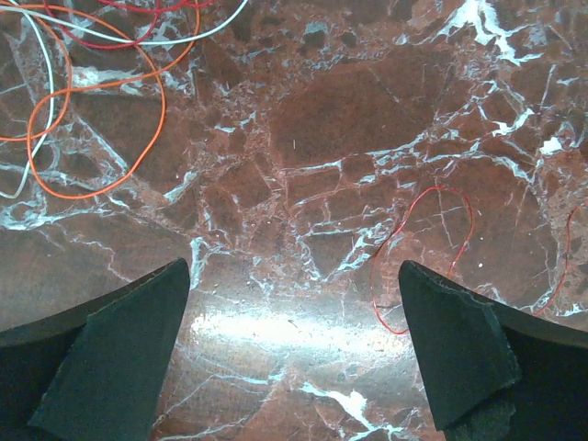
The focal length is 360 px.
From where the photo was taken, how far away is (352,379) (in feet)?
1.050

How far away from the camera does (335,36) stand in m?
0.275

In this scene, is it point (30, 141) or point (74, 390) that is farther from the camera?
point (30, 141)

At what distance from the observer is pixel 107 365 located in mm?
87

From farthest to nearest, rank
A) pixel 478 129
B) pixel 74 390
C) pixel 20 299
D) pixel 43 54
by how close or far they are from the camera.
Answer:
pixel 478 129
pixel 20 299
pixel 43 54
pixel 74 390

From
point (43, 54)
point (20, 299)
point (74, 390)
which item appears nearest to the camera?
point (74, 390)

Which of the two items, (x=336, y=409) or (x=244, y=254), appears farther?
(x=336, y=409)

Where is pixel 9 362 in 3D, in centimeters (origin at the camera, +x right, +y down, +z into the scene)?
(-4.7, 2.3, 5.8)

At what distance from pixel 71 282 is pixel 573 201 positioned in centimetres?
43.7

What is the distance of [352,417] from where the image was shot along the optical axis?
0.326 m

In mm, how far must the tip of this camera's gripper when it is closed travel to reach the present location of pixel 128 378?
70

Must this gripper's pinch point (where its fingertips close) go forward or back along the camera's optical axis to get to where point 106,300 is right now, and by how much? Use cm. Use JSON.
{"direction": "back", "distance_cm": 5.1}

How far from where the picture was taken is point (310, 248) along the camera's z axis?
0.972 feet

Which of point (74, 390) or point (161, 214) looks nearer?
point (74, 390)

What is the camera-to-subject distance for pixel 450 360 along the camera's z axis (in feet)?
0.341

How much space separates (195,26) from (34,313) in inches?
9.67

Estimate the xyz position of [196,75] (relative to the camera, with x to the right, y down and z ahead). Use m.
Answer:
(-0.073, -0.107, 0.263)

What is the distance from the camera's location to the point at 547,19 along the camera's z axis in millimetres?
300

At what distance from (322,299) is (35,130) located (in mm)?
251

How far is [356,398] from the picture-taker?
323 millimetres

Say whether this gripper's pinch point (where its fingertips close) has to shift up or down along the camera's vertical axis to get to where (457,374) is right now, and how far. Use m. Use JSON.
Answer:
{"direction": "down", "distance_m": 0.025}

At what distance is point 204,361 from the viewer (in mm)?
296

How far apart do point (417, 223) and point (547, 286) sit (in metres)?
0.150

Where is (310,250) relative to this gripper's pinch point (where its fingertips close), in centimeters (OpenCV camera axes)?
(1.9, 0.6, 14.7)

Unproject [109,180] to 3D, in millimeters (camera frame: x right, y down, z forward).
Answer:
(-137, -30, 264)

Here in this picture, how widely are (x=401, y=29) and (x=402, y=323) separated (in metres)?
0.246

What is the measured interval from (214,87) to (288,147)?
0.071 metres
